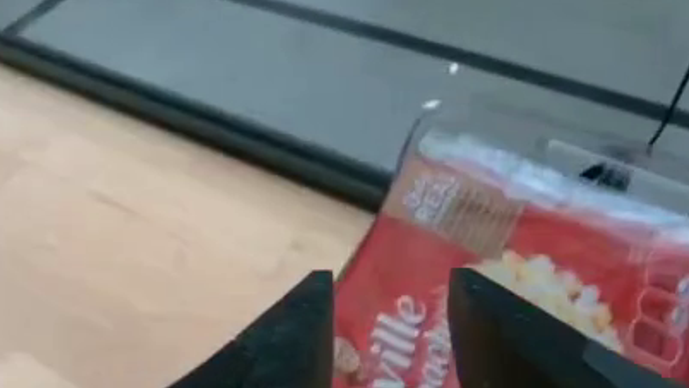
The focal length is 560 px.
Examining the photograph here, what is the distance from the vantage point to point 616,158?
0.682ft

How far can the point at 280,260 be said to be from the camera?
12.14 inches

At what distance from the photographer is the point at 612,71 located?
63.60 inches

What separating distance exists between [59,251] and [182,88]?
4.782ft

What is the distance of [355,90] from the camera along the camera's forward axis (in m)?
1.652

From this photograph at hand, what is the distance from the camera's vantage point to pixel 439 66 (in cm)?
169.7

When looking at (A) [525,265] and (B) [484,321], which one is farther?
(A) [525,265]

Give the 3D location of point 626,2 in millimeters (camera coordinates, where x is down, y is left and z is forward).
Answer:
(-619, -913, 1805)

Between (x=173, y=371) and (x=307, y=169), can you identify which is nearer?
(x=173, y=371)

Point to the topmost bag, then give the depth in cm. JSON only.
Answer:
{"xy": [576, 256], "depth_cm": 17.5}

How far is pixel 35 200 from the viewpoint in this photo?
345 mm

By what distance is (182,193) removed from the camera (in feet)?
1.122

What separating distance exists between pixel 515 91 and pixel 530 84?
5.3 cm

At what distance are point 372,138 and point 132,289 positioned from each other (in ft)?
4.147

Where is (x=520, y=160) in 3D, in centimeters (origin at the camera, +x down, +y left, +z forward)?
(-1.2, -6.5, 20.6)

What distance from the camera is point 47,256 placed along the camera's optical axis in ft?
1.045

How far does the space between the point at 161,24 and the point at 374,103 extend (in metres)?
0.841

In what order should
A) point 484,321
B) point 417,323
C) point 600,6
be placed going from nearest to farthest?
point 484,321
point 417,323
point 600,6
